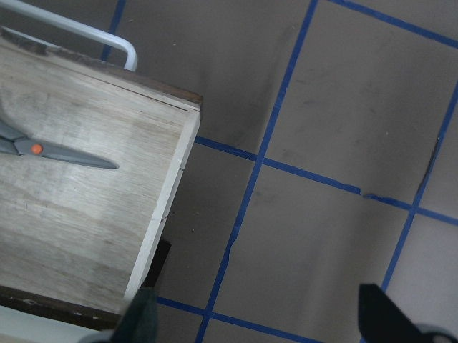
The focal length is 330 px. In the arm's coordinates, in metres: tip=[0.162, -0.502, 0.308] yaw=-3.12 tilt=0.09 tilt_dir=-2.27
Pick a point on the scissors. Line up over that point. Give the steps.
Scissors: at (15, 143)
Going straight down, the gripper lands at: (228, 205)
Gap right in the picture ~ -0.219 m
Gap up in the picture ~ 0.087 m
Picture right, in the arm's axes = (cos(yaw), sin(yaw)) = (cos(-3.12), sin(-3.12)) = (-1.000, -0.022)
Picture up, in the arm's axes = (-sin(yaw), cos(yaw)) = (0.022, -1.000)
Move = gap right * picture right + gap up * picture up = -0.219 * (-1.000, -0.022) + 0.087 * (0.022, -1.000) = (0.221, -0.082) m
Goal = tip + move = (0.162, -0.502) + (0.221, -0.082) = (0.383, -0.584) m
Length of the move = sqrt(0.221**2 + (-0.082)**2) = 0.236 m
Lined up to begin with (within 0.02 m)? 0.236 >= 0.02, so no
